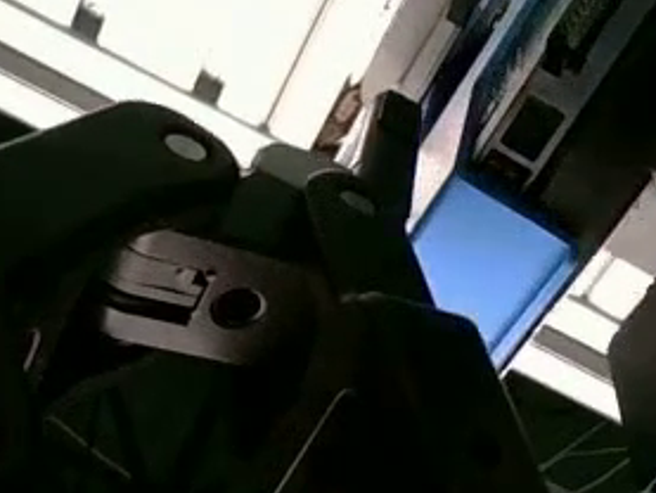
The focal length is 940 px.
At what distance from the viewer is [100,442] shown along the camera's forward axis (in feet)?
4.82

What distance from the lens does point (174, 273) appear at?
103 millimetres

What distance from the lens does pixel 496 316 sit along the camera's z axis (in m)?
0.13

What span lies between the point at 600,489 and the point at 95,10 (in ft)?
4.17

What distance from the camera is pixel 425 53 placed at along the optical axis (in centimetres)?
25.5

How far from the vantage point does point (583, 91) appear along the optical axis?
0.390ft

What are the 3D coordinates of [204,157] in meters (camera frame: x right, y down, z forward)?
(-0.013, -0.010, 0.109)

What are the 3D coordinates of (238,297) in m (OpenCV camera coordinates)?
(-0.010, 0.006, 0.107)

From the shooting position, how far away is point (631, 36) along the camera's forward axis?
4.51 inches

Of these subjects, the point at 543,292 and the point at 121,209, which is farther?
the point at 543,292

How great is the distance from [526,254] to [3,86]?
22.6 cm

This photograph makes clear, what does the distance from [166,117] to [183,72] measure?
0.615ft

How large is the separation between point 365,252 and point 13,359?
0.04 metres

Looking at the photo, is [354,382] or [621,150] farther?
[621,150]

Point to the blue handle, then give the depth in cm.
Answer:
[484, 250], 12.7 cm

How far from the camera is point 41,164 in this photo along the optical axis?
0.316 feet

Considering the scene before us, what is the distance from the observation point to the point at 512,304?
5.13 inches
